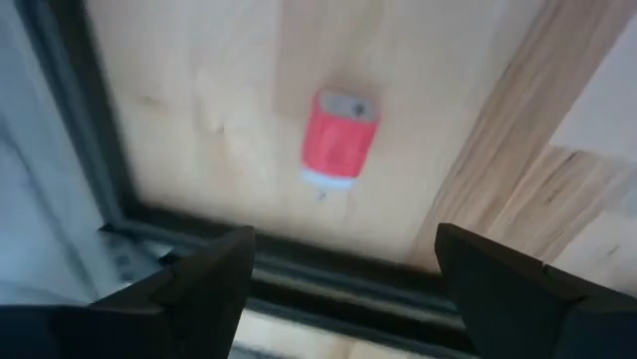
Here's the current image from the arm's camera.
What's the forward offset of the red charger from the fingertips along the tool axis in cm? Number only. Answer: 3.7
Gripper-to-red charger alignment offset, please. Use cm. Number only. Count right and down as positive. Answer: [-0.1, -3.5]
